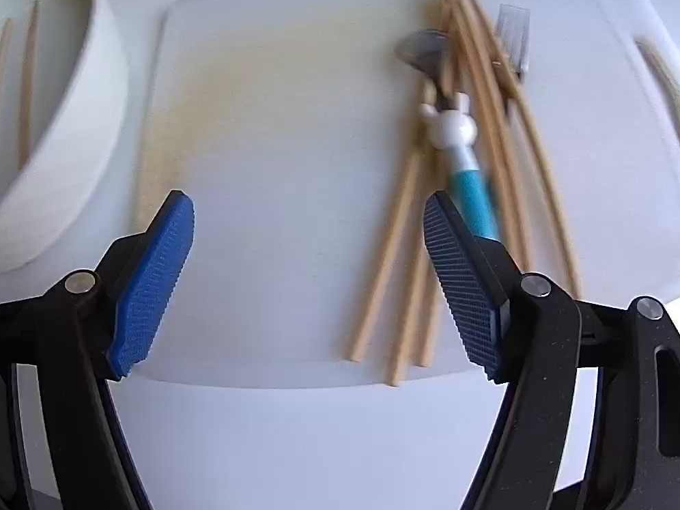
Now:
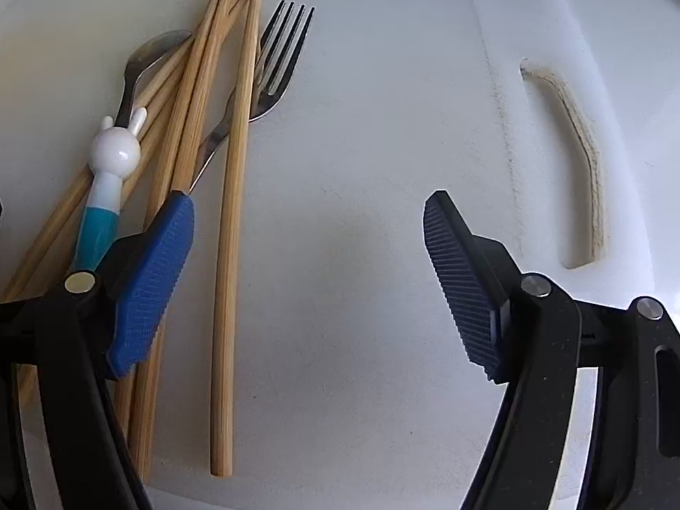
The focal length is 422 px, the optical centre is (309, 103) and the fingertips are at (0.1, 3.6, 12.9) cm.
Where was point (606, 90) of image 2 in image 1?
[679, 54]
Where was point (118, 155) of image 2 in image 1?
[465, 130]
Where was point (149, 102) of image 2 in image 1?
[456, 87]
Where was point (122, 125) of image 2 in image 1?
[452, 108]
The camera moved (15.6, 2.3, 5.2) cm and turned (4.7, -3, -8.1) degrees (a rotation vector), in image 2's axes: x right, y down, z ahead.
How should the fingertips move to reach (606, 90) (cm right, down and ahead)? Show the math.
Match in image 1: (679, 54)
Lens distortion: too large to triangulate
Estimated depth ≈ 17.5 cm
Right of the camera ≈ 15.1 cm
Down from the camera ≈ -0.7 cm
From the fingertips = (right, down, depth) - fingertips = (15.1, -0.7, 17.5) - (0.1, 3.6, 12.9) = (15.0, -4.3, 4.6) cm
If I closed now, would that point be between the fingertips? no
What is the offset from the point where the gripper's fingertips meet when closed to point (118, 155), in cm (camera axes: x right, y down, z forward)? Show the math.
Match in image 1: (465, 130)
Lens distortion: too large to triangulate
Estimated depth ≈ 14.3 cm
Right of the camera ≈ -7.0 cm
Down from the camera ≈ 1.9 cm
From the fingertips = (right, down, depth) - fingertips = (-7.0, 1.9, 14.3) - (0.1, 3.6, 12.9) = (-7.1, -1.7, 1.4) cm
If I closed now, would that point be between the fingertips? no
